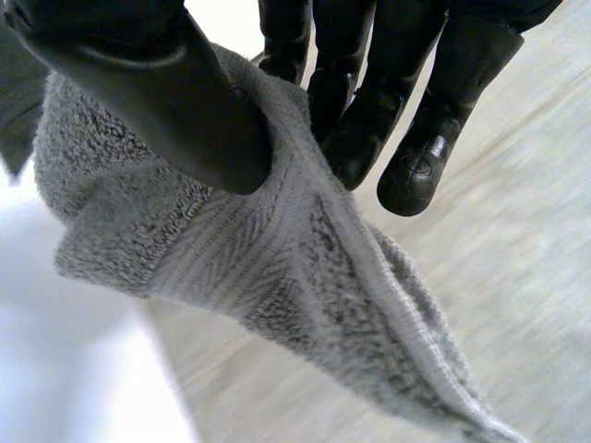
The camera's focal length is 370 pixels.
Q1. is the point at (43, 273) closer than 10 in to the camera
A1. No.

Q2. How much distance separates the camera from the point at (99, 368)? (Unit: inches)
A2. 21.9 in.

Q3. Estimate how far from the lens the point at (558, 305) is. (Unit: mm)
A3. 517 mm.

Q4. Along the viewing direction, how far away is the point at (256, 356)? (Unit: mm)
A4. 613 mm.

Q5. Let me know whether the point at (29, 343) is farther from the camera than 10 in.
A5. Yes.

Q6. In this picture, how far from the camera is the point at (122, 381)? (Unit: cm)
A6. 57.6 cm.

